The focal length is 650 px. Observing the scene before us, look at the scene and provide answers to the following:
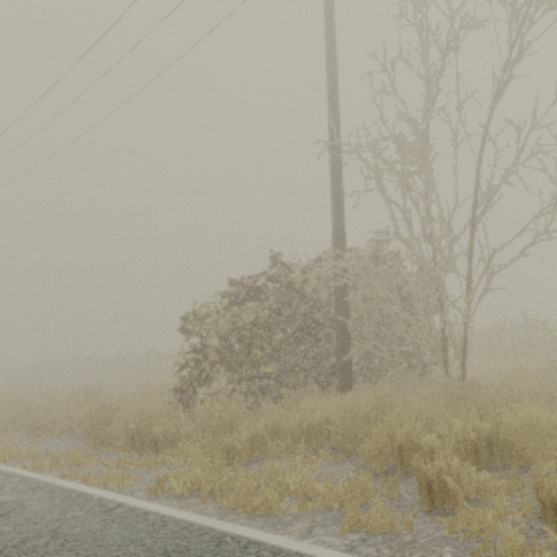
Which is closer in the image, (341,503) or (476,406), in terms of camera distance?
(341,503)

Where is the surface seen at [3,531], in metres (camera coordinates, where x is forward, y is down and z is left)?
(4.71, 1.61, 1.78)

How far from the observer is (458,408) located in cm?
814

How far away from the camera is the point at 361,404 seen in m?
7.98

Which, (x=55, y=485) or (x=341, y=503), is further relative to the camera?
(x=55, y=485)

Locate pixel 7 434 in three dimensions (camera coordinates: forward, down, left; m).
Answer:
(13.91, 2.95, 5.30)

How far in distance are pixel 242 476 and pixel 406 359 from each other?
31.3ft

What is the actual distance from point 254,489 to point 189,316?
692cm

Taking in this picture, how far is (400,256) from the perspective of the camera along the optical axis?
15.4 metres

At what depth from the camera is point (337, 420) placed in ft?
26.6

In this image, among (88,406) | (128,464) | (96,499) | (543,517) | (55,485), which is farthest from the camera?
(88,406)

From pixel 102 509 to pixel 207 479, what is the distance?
135cm

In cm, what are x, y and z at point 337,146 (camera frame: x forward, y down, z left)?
(1282, -272, -124)

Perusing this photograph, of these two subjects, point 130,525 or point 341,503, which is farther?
point 341,503

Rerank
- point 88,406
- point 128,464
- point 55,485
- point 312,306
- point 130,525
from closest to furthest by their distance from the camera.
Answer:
1. point 130,525
2. point 55,485
3. point 128,464
4. point 88,406
5. point 312,306

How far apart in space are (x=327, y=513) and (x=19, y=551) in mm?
2184

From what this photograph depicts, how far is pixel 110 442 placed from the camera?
10.2m

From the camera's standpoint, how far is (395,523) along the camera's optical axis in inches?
181

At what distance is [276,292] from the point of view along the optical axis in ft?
44.2

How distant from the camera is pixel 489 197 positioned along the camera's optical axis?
424 inches

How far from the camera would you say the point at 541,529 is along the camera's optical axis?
14.1ft
